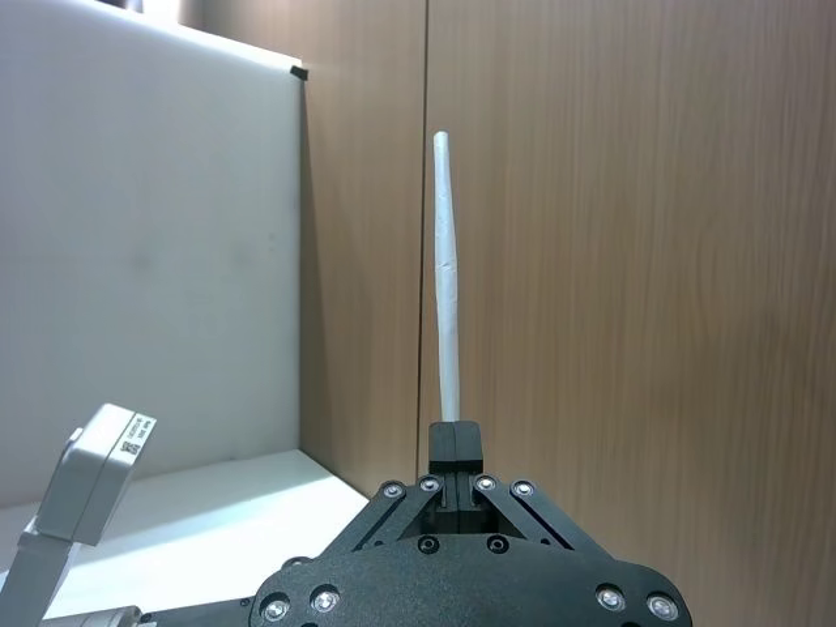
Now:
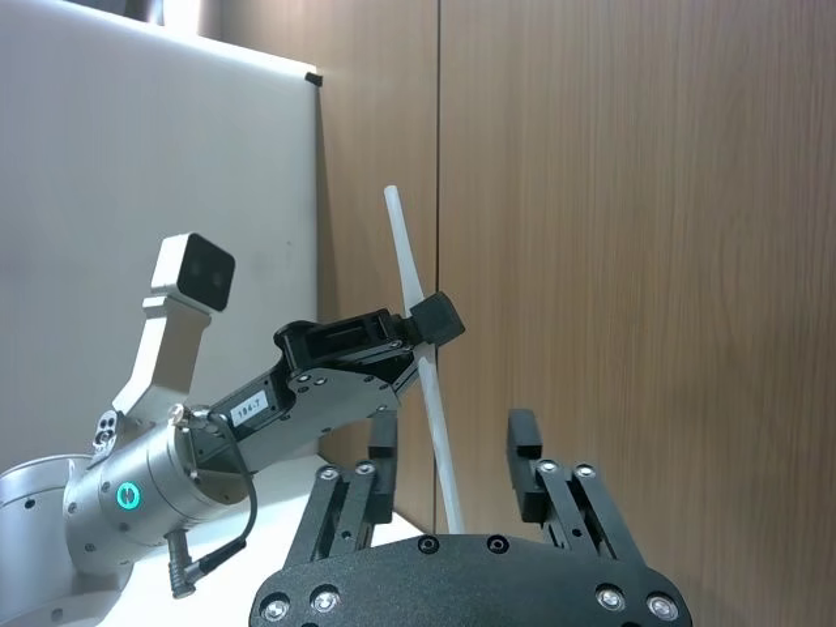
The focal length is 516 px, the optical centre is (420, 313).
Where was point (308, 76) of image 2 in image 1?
[294, 70]
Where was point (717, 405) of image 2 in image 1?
[693, 400]
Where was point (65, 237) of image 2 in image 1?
[43, 227]
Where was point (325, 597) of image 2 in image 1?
on the gripper
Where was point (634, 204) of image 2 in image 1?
[616, 205]
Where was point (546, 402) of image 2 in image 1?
[528, 397]
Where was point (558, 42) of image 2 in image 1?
[544, 44]
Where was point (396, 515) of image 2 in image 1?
hidden
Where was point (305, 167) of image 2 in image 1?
[289, 161]
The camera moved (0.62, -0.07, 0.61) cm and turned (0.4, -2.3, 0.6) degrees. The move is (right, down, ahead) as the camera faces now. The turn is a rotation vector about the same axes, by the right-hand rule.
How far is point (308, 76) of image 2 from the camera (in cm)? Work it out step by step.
Same point in image 1: (294, 70)
Lens distortion: small
Without the rotation = (294, 70) rotated by (-0.4, 2.3, -0.6) degrees = (314, 78)
Parallax in x = 314 - 308 = 6 px, too small to triangulate
Estimated depth ≈ 83.7 cm
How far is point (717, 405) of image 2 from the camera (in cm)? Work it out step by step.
Same point in image 1: (693, 400)
Lens distortion: small
Without the rotation = (693, 400) rotated by (-0.4, 2.3, -0.6) degrees = (721, 403)
Parallax in x = 721 - 717 = 4 px, too small to triangulate
Estimated depth ≈ 35.7 cm
